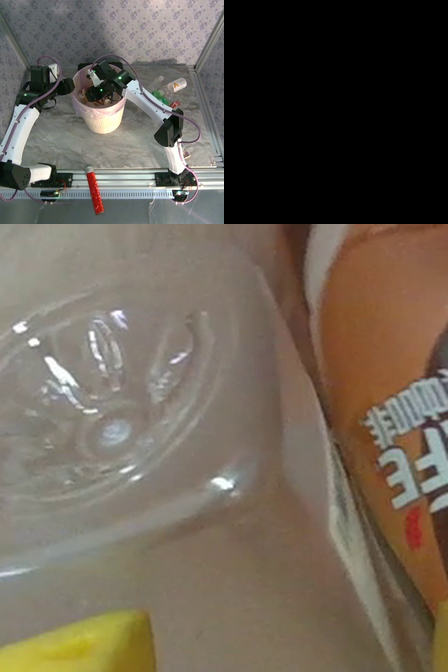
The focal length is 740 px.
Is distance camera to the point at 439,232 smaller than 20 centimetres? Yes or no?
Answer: Yes.
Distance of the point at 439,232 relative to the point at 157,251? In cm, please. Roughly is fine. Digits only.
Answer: 6
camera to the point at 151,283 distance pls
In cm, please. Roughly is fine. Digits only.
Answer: 15
